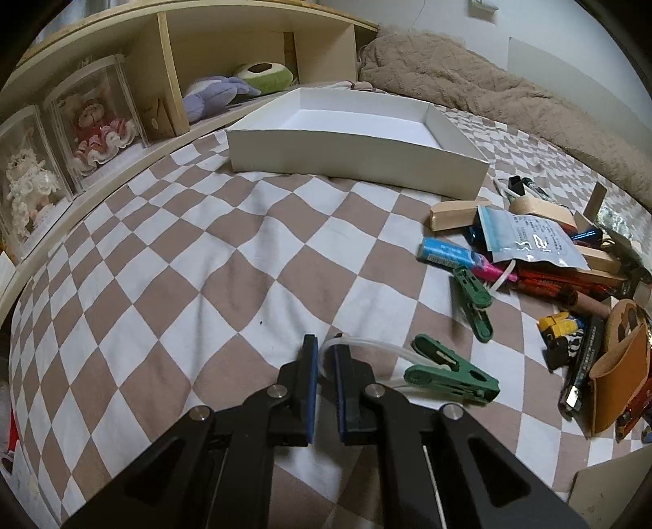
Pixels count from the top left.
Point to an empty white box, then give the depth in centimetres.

(355,153), 20.7 cm

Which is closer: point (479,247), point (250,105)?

Pretty sure it's point (479,247).

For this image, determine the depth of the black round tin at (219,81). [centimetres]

I can't find the black round tin in this picture.

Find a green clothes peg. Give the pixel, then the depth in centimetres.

(452,377), 9.1 cm

